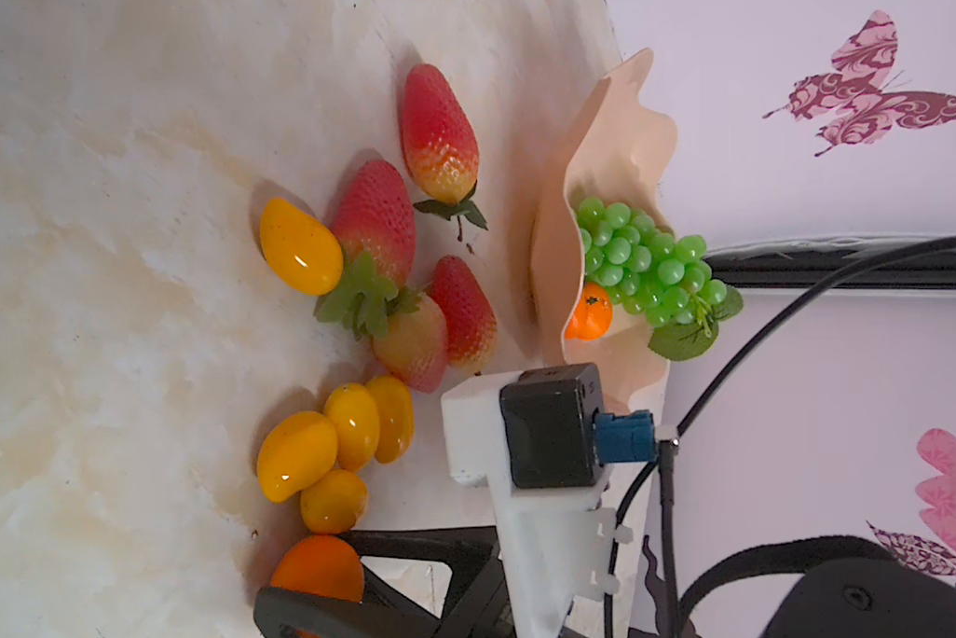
<question>To get to the fruit bowl at (615,153), must the small strawberry at (441,149) move right or left in the picture?</question>
<answer>right</answer>
<question>To reach where the small strawberry at (441,149) sits, must the fruit bowl at (615,153) move closer to the camera or farther from the camera?</question>
<answer>closer</answer>
<question>Is the width of the small strawberry at (441,149) smaller than 5 cm? True or false?</question>
<answer>true</answer>
